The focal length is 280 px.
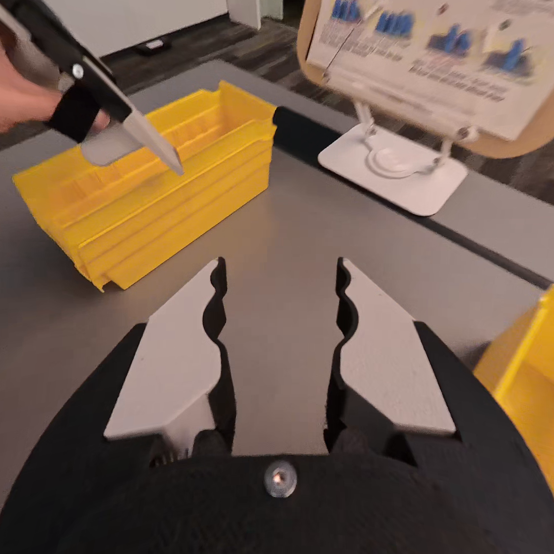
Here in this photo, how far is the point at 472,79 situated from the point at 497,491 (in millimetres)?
391

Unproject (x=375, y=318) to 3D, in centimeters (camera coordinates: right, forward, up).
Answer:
(3.3, 9.1, -1.4)

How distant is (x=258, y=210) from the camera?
1.450ft

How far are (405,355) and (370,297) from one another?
28 millimetres

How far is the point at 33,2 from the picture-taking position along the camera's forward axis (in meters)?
0.179

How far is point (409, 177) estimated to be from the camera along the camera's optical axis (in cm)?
47.7

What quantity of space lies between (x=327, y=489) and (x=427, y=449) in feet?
0.078

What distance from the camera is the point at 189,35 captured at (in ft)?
8.977

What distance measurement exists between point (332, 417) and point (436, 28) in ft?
1.393

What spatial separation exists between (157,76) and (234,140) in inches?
100.50

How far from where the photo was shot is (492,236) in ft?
1.342

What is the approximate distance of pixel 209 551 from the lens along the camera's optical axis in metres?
0.041

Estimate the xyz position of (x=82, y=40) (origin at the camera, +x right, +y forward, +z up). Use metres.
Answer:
(-1.472, 2.222, 1.787)

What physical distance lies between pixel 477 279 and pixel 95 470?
0.438 meters

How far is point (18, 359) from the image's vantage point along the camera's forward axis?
1.050ft

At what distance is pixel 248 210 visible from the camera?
0.442m

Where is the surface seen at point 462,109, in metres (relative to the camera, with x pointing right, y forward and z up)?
(0.208, 0.311, 0.187)

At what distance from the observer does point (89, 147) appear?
23.8 centimetres
